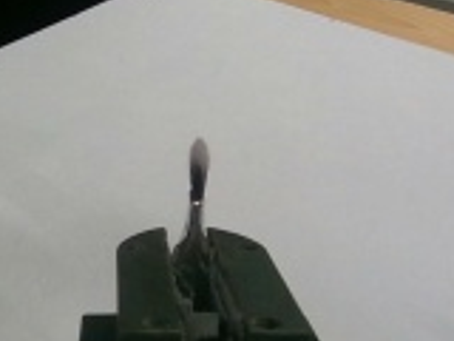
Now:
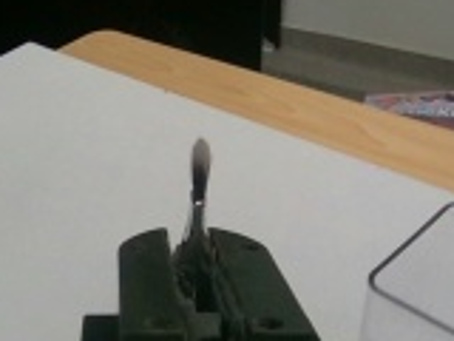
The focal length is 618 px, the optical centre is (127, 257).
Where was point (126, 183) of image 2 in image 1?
[303, 106]
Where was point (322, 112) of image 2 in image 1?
out of view
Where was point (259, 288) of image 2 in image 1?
on the gripper
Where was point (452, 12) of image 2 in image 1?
out of view
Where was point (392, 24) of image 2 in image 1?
out of view
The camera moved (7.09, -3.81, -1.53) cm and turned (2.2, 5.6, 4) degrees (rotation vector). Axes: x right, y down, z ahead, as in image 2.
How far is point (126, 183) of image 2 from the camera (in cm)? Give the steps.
In image 1: (303, 106)
Lens distortion: small
Without the rotation = (303, 106) rotated by (-2.2, -5.6, -4) degrees = (228, 124)
Disparity in x = 228 - 126 = 102 px
Pixels from centre = 228 - 127 = 101 px
Depth = (focal length · move right - pixels from centre · move ahead) / disparity = (618 · 7.09 - 101 · (-1.53)) / 102 = (4381.62 - (-154.53)) / 102 = 4536.15 / 102 = 44.5 cm
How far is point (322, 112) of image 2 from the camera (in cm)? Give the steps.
In image 1: out of view, so can't triangulate
Depth by eye ≈ 51.1 cm
